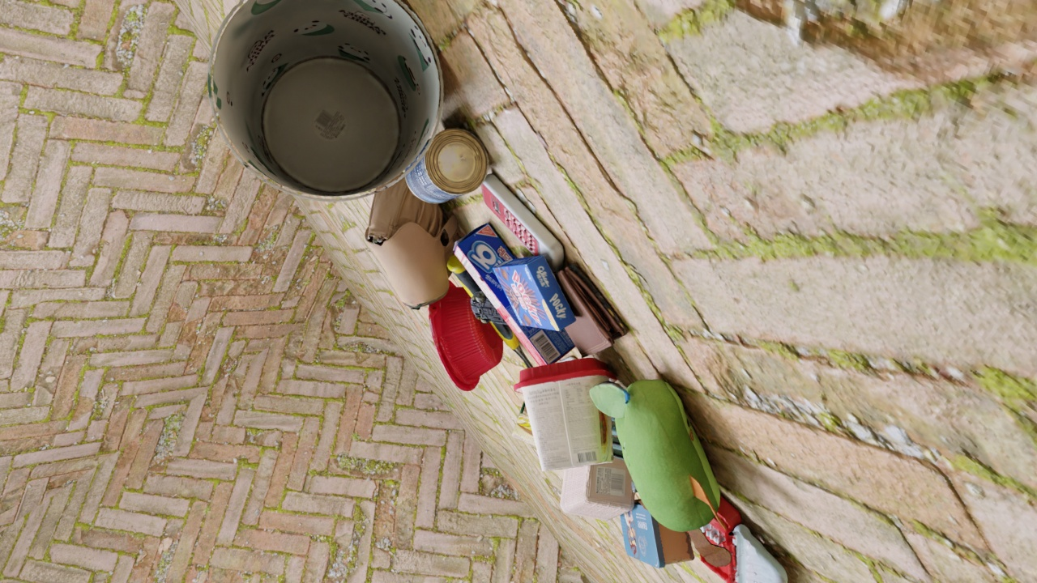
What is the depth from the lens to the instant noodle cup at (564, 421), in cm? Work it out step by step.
Edge pixels: (564, 361), (564, 469)
Actual size across the view: about 13.4 cm
Size in pixels = 469 - 361 = 108 px
Focal length: about 740 px
Depth = focal length * actual size / size in pixels = 740 * 13.4 / 108 = 91.8 cm
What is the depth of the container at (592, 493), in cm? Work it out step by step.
Edge pixels: (561, 492), (633, 492)
Actual size across the view: about 11.0 cm
Size in pixels = 633 - 561 = 72 px
Depth = focal length * actual size / size in pixels = 740 * 11.0 / 72 = 113.1 cm
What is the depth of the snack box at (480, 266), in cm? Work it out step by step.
Edge pixels: (468, 233), (562, 358)
Actual size across the view: about 21.2 cm
Size in pixels = sqrt((562 - 468)^2 + (358 - 233)^2) = 156 px
Depth = focal length * actual size / size in pixels = 740 * 21.2 / 156 = 100.6 cm
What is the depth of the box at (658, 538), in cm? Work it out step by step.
Edge pixels: (622, 514), (692, 559)
Actual size across the view: about 12.2 cm
Size in pixels = sqrt((692 - 622)^2 + (559 - 514)^2) = 83 px
Depth = focal length * actual size / size in pixels = 740 * 12.2 / 83 = 108.8 cm
